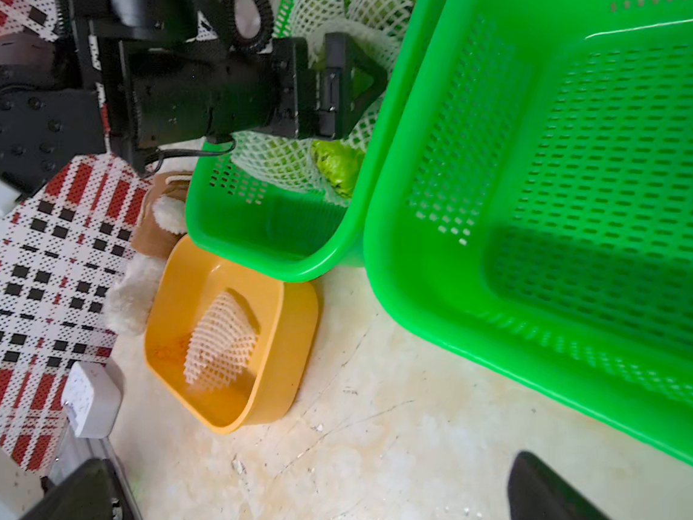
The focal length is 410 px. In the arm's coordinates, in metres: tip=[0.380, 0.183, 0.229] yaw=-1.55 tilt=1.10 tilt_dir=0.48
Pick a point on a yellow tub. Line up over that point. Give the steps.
Yellow tub: at (281, 351)
Where the gripper would land: (545, 480)
Offset right in the image ≈ -0.180 m
Offset up in the image ≈ 0.093 m
Image right, in the arm's axes = (cos(yaw), sin(yaw)) = (cos(-1.55), sin(-1.55)) = (0.021, -1.000)
Image up, in the arm's axes = (-sin(yaw), cos(yaw)) = (1.000, 0.021)
Move = offset right × image right + offset up × image up = -0.180 × (0.021, -1.000) + 0.093 × (1.000, 0.021) = (0.089, 0.182) m
New position = tip + move = (0.380, 0.183) + (0.089, 0.182) = (0.469, 0.365) m
Length of the move = √(0.089² + 0.182²) = 0.203 m
Lined up to begin with (within 0.02 m)? 0.203 ≥ 0.02, so no
